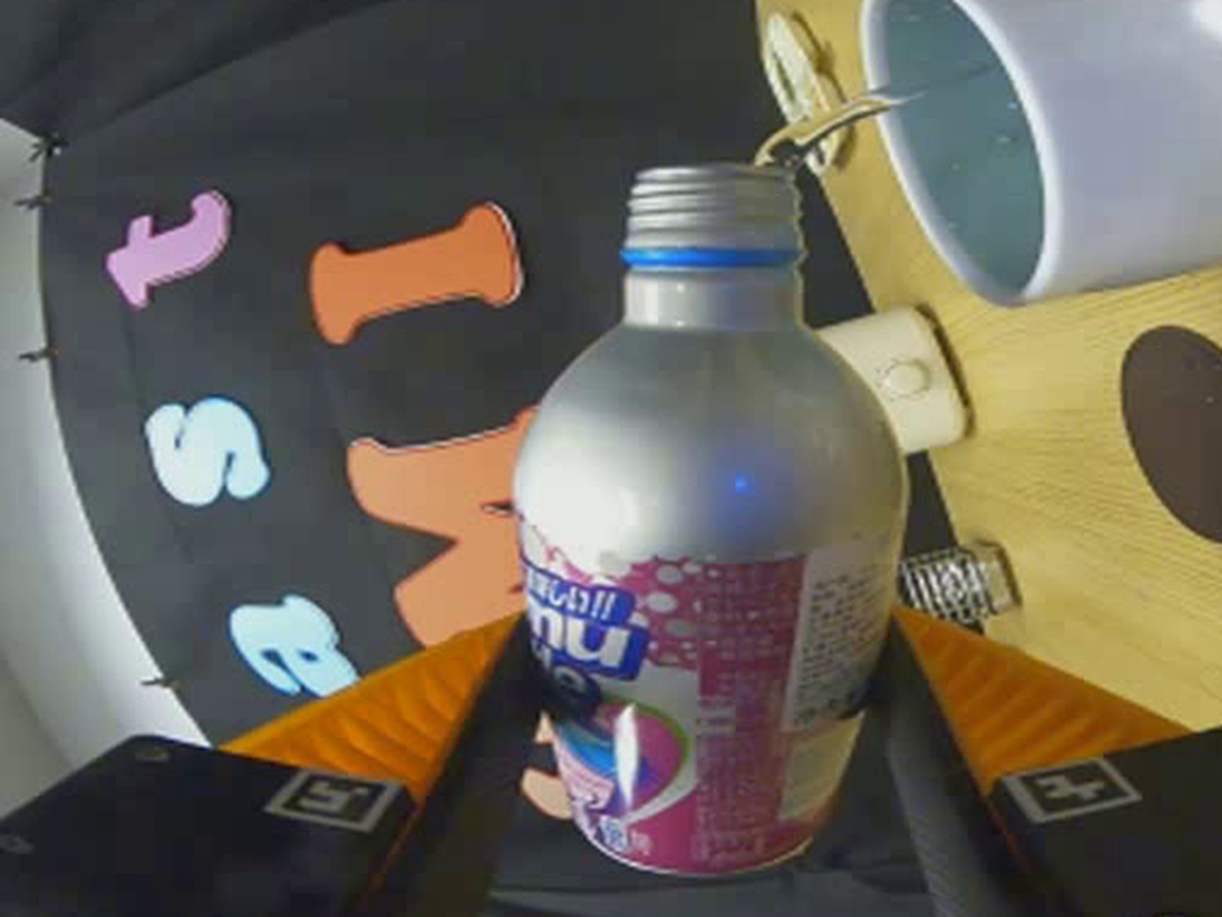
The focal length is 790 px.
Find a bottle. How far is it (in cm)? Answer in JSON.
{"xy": [707, 453], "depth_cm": 10.2}
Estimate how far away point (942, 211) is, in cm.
14.0
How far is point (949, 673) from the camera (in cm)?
10.8
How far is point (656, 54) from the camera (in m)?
0.729
